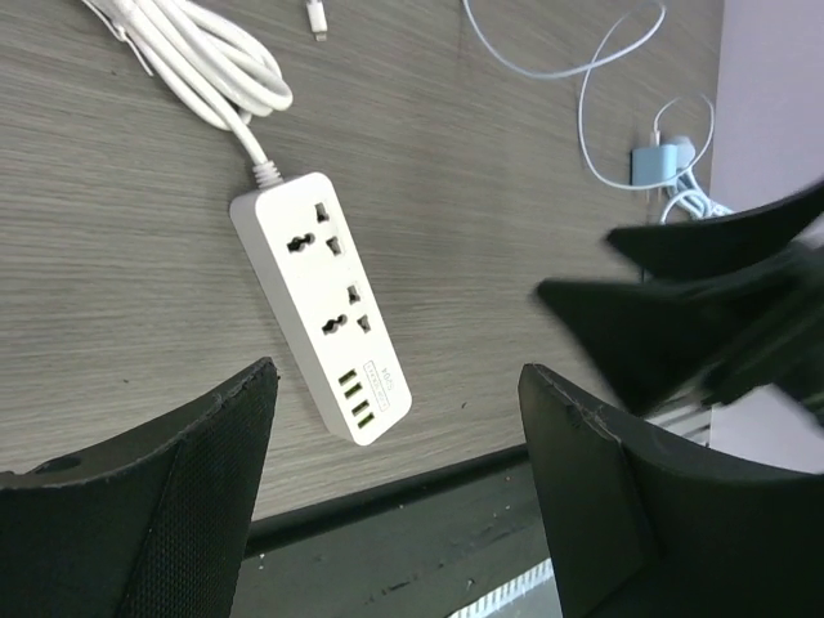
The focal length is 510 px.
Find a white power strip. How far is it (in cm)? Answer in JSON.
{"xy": [292, 231], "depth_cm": 26.1}
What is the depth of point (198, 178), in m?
0.258
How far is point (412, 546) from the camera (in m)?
0.375
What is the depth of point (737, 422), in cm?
76.5
